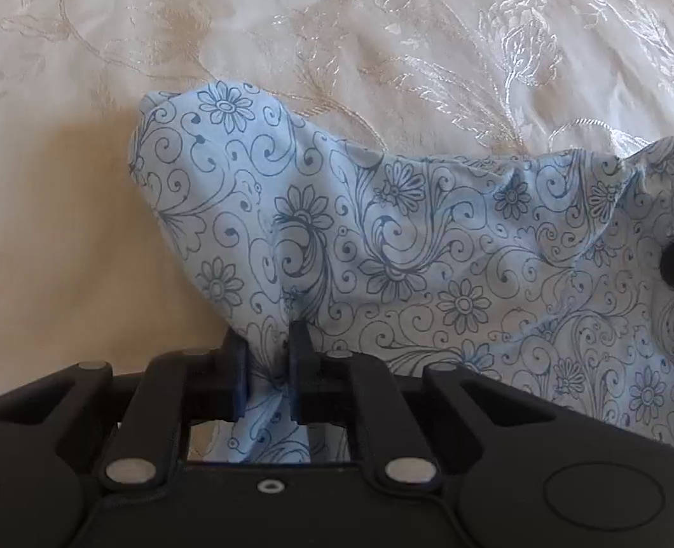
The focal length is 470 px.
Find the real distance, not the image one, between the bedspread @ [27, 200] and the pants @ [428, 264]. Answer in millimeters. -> 156 mm
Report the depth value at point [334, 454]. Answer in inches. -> 5.8 in
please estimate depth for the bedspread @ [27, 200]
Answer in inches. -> 6.3 in
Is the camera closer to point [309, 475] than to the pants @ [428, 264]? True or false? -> true
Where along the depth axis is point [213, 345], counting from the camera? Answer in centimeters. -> 15.9 cm
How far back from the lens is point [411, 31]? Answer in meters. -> 0.216 m
